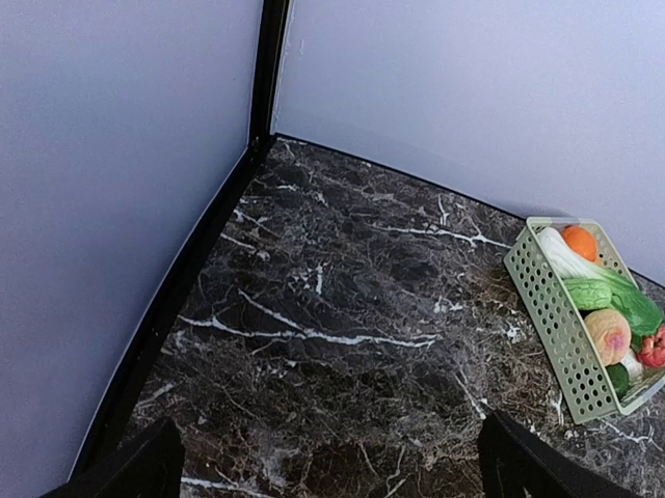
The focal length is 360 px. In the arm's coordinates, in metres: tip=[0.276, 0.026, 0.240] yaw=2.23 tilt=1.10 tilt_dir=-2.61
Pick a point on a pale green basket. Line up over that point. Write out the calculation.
Pale green basket: pixel (589, 394)
Where the gripper would land: (269, 472)
Gap right in the picture ~ 0.368 m
Gap up in the picture ~ 0.047 m
Picture right, in the arm's axes = (cos(yaw), sin(yaw)) = (cos(2.23), sin(2.23)) = (-0.612, 0.790)
Picture up, in the arm's axes = (-sin(yaw), cos(yaw)) = (-0.790, -0.612)
Move = gap right * picture right + gap up * picture up = 0.368 * (-0.612, 0.790) + 0.047 * (-0.790, -0.612) = (-0.262, 0.262) m
Goal = tip + move = (0.276, 0.026) + (-0.262, 0.262) = (0.014, 0.288) m
Distance to move = sqrt((-0.262)**2 + 0.262**2) = 0.371 m
Lined up before moving (within 0.02 m)? 0.371 >= 0.02, so no
